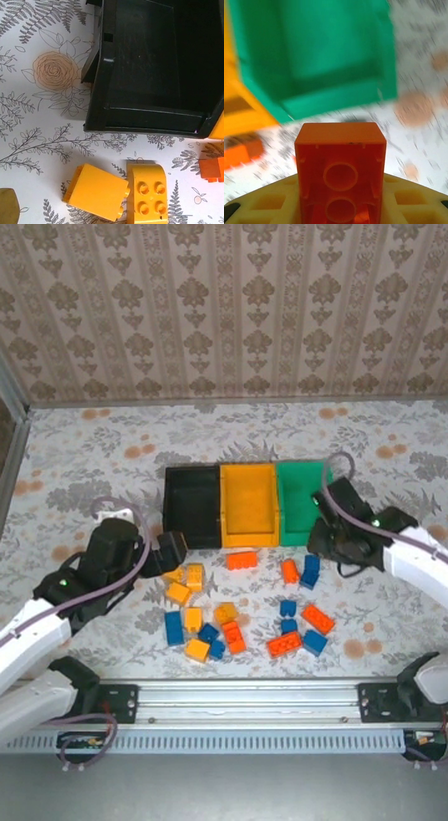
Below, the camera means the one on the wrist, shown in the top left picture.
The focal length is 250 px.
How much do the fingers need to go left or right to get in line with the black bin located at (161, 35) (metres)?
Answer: 0.025 metres right
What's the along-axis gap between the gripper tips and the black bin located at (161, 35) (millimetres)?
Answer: Approx. 231 millimetres
